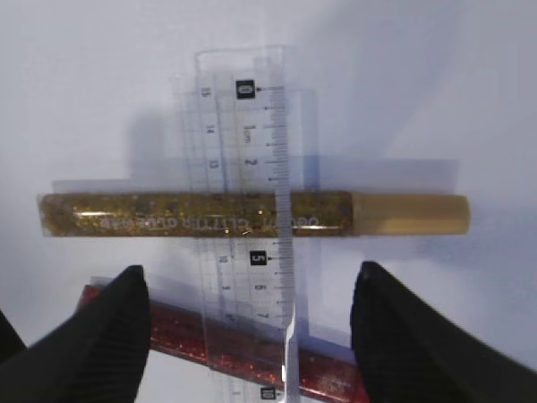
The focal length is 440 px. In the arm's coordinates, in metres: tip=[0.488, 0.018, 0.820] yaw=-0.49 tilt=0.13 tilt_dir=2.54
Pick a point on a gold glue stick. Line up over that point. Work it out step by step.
Gold glue stick: pixel (234, 214)
Spot straight below the gripper: (252, 250)
Error right in the picture ≈ -0.006 m
Error up in the picture ≈ 0.011 m
Picture right, in the arm's axes = (cos(yaw), sin(yaw)) = (cos(-0.49), sin(-0.49)) = (0.882, -0.471)
Picture up, in the arm's axes = (-sin(yaw), cos(yaw)) = (0.471, 0.882)
Move = error right · picture right + error up · picture up = -0.006 · (0.882, -0.471) + 0.011 · (0.471, 0.882) = (0.000, 0.013) m
Target = tip + move = (0.488, 0.018) + (0.000, 0.013) = (0.488, 0.031) m
Length of the move = √(0.000² + 0.013²) = 0.013 m
Lined up before the move (within 0.02 m)? 0.013 < 0.02, so yes
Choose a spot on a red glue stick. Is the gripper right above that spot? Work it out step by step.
Red glue stick: pixel (234, 348)
Spot straight below the gripper: (252, 250)
Error right in the picture ≈ -0.006 m
Error up in the picture ≈ -0.037 m
Picture right, in the arm's axes = (cos(yaw), sin(yaw)) = (cos(-0.49), sin(-0.49)) = (0.882, -0.471)
Picture up, in the arm's axes = (-sin(yaw), cos(yaw)) = (0.471, 0.882)
Move = error right · picture right + error up · picture up = -0.006 · (0.882, -0.471) + (-0.037) · (0.471, 0.882) = (-0.023, -0.030) m
Target = tip + move = (0.488, 0.018) + (-0.023, -0.030) = (0.465, -0.012) m
Length of the move = √((-0.023)² + (-0.030)²) = 0.038 m
Lined up (within 0.02 m)? 0.038 ≥ 0.02, so no
